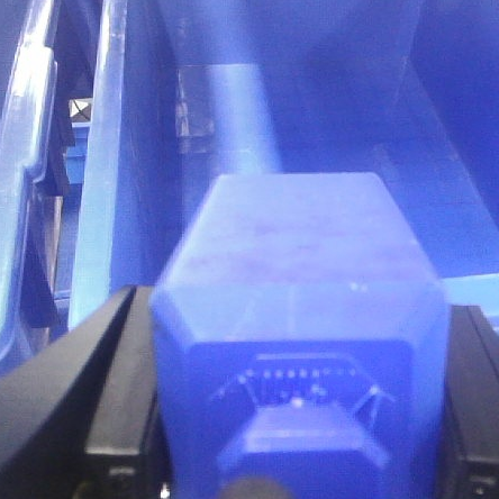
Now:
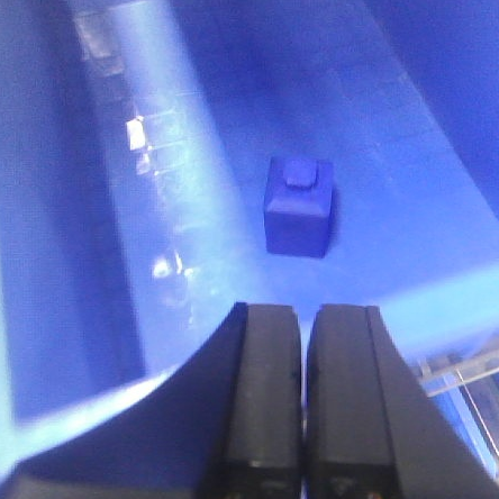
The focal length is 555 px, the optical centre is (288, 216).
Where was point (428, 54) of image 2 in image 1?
[480, 136]
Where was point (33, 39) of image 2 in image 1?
[150, 68]
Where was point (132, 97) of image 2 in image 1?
[214, 134]
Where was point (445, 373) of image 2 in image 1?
hidden
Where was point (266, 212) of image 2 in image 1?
hidden
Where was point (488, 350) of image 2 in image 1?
out of view
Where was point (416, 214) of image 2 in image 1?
[453, 269]
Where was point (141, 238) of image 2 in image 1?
hidden
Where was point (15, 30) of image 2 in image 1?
[141, 54]
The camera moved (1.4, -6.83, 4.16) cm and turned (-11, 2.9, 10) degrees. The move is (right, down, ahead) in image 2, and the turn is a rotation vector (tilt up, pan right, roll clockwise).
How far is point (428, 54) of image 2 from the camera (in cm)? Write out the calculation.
Same point in image 1: (480, 136)
Lens distortion: small
Corrected for the turn = (480, 136) rotated by (11, -2.9, -10) degrees = (432, -6)
Disparity in y = -6 - 54 = -60 px
Pixels from centre = -6 - 216 = -222 px
Depth = (focal length · move down - pixels from centre · move ahead) / disparity = (555 · (-6.83) - (-222) · 4.16) / (-60) = (-3790.65 - (-923.52)) / (-60) = -2867.13 / (-60) = 47.8 cm
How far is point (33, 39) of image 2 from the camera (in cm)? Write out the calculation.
Same point in image 1: (150, 68)
Lens distortion: small
Corrected for the turn = (150, 68) rotated by (11, -2.9, -10) degrees = (73, -25)
Disparity in y = -25 - 39 = -64 px
Pixels from centre = -25 - 216 = -241 px
Depth = (focal length · move down - pixels from centre · move ahead) / disparity = (555 · (-6.83) - (-241) · 4.16) / (-64) = (-3790.65 - (-1002.56)) / (-64) = -2788.09 / (-64) = 43.6 cm
